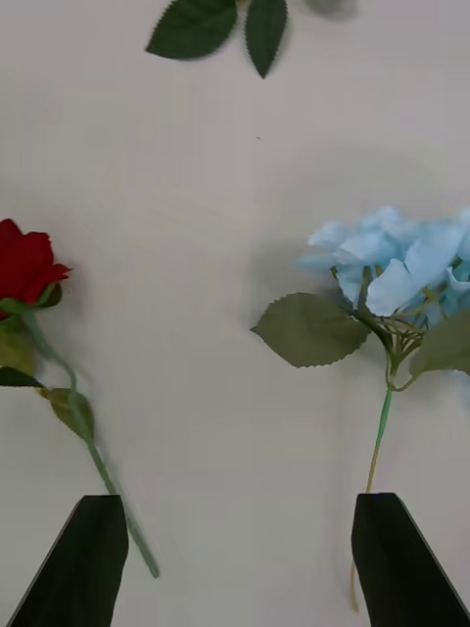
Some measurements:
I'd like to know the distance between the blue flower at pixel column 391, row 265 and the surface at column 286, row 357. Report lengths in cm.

Around 11.6cm, point to point.

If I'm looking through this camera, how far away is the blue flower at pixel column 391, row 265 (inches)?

Close to 8.2in.

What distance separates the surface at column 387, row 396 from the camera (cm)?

The camera is 27.6cm from the surface at column 387, row 396.

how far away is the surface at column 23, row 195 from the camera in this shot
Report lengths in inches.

Roughly 12.9in.

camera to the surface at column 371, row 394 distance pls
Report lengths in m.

It's roughly 0.294m from the lens.

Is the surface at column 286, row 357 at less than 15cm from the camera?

no

